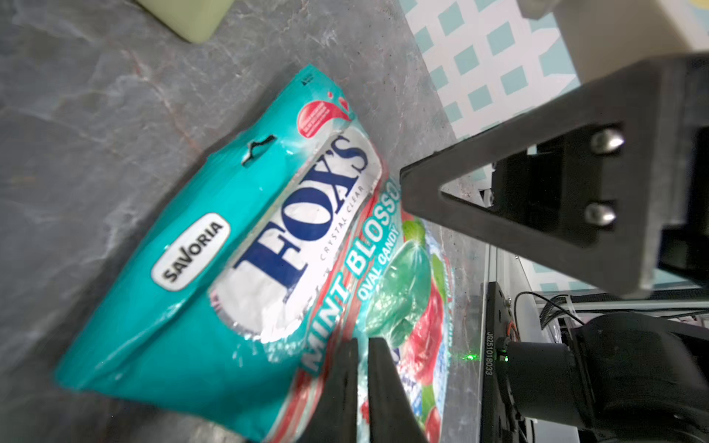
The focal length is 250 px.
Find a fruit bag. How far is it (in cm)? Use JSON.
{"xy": [284, 260], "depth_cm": 7.8}
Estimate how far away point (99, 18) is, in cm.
7.7
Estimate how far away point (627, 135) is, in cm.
7.0
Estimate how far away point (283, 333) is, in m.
0.073
